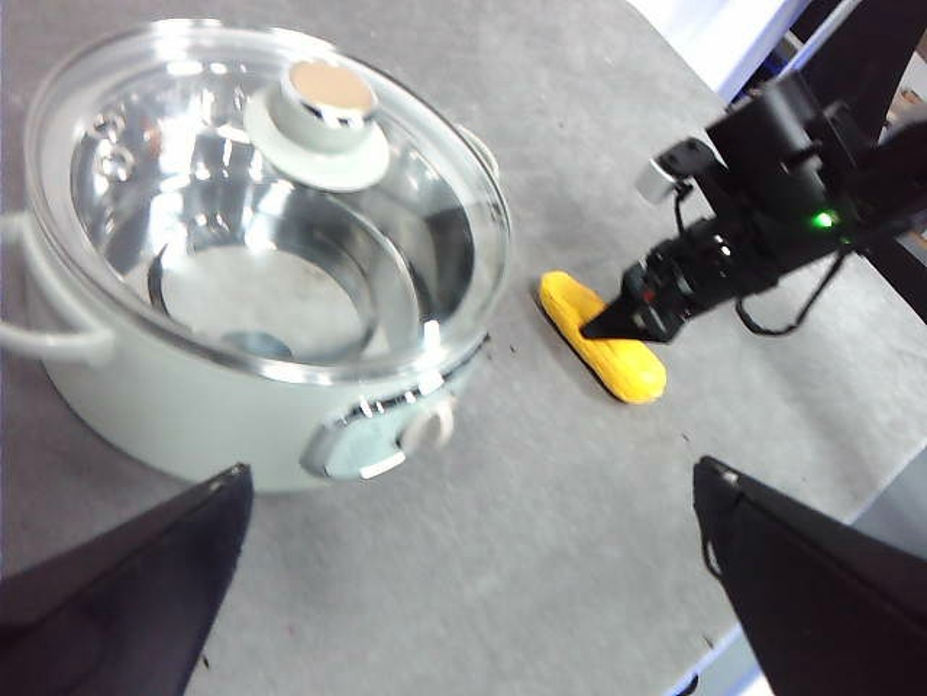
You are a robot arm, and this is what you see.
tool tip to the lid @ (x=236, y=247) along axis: 31.0 cm
